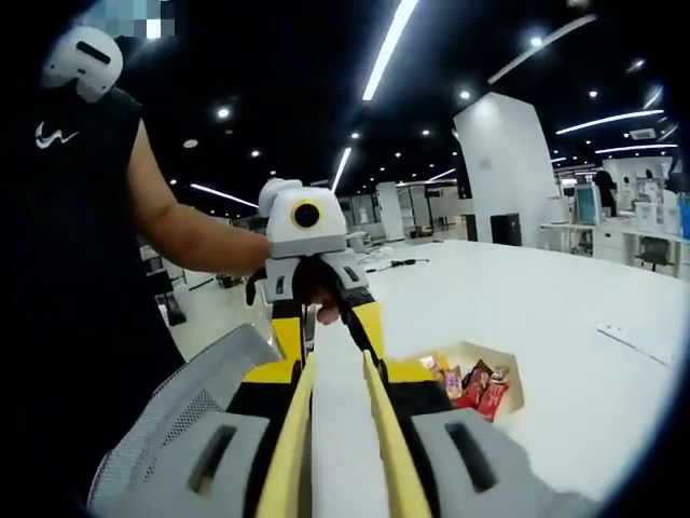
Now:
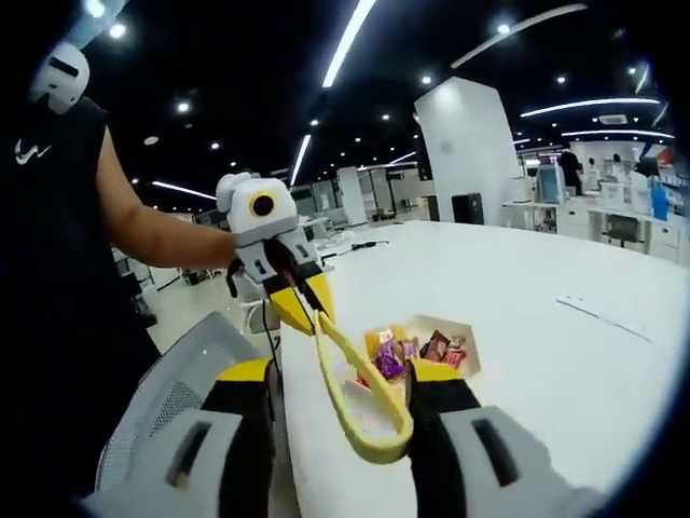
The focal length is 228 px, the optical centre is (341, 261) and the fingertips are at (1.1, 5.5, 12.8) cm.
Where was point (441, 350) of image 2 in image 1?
[484, 381]
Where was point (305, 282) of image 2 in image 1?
[352, 311]
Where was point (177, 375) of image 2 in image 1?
[200, 385]
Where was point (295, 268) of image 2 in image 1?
[342, 292]
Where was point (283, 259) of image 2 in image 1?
[327, 279]
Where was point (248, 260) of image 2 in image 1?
[286, 274]
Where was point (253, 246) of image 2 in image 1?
[293, 260]
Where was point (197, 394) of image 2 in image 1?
[220, 408]
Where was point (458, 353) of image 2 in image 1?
[501, 385]
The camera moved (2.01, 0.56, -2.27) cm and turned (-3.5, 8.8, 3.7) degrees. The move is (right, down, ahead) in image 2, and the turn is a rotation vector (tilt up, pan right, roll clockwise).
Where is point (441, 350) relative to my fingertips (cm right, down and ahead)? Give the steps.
In image 1: (484, 381)
Lens distortion: too large to triangulate
Depth ~ 31.3 cm
Right of the camera ~ 15.6 cm
Down from the camera ~ 13.9 cm
Offset = (right, down, depth) - fingertips = (15.6, 13.9, 31.3) - (1.1, 5.5, 12.8) = (14.5, 8.4, 18.5) cm
Between the fingers? no
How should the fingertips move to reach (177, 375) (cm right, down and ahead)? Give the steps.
In image 1: (200, 385)
Lens distortion: too large to triangulate
Depth ~ 20.7 cm
Right of the camera ~ -21.0 cm
Down from the camera ~ 14.5 cm
Offset = (right, down, depth) - fingertips = (-21.0, 14.5, 20.7) - (1.1, 5.5, 12.8) = (-22.1, 9.0, 7.9) cm
Between the fingers? no
